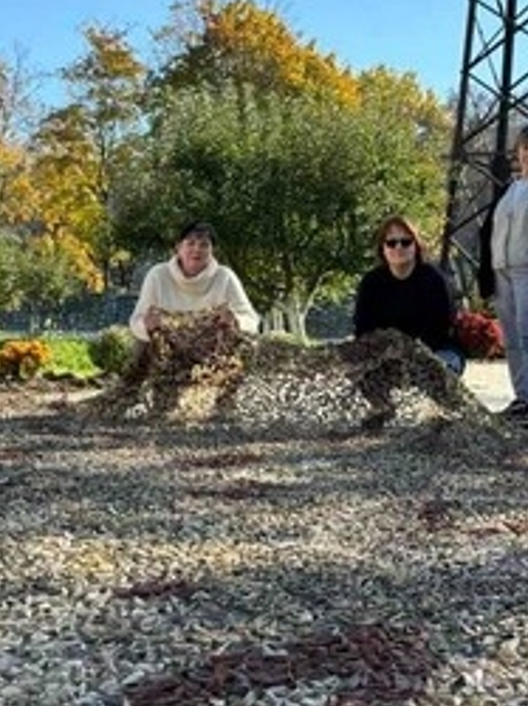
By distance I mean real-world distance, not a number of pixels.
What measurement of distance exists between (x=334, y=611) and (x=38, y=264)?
26.2 m

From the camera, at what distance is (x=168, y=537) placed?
4.28m

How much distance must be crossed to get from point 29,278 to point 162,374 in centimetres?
2101

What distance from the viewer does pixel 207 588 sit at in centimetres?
355

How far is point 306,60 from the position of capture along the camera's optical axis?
3465 centimetres

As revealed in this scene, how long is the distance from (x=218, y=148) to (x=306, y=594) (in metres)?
14.3

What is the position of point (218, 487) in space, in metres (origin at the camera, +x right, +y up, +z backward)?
(-0.21, -0.61, -5.44)

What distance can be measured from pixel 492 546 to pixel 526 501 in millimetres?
1035

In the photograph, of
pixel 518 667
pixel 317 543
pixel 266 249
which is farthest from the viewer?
pixel 266 249

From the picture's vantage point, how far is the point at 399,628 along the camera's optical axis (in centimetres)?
318

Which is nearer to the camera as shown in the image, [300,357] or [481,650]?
[481,650]

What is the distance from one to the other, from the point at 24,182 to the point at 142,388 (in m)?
27.8

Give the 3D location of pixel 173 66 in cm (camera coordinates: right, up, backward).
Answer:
(-262, 823, -3448)

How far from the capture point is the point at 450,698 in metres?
2.61

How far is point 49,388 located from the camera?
417 inches

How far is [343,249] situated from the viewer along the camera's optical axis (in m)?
17.6

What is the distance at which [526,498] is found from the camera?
5.31 m

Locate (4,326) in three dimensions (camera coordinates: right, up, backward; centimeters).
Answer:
(-749, 77, -3407)

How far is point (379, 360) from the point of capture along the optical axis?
7.45 metres

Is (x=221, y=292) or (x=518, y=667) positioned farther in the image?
(x=221, y=292)

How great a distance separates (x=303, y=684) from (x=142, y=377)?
18.2 feet

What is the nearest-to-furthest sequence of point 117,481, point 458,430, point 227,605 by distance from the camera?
point 227,605
point 117,481
point 458,430

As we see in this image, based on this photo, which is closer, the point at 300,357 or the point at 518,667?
the point at 518,667
